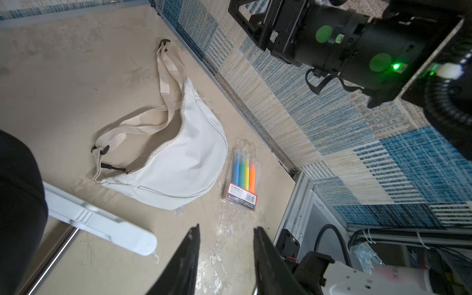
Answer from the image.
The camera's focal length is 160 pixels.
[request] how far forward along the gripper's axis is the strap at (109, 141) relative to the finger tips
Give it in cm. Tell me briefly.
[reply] The strap at (109, 141) is 22.8 cm ahead.
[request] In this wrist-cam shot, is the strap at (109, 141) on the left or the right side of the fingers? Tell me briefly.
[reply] Looks like left.
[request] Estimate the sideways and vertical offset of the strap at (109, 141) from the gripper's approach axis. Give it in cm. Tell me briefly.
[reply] Move the gripper 23.4 cm left and 5.6 cm down.
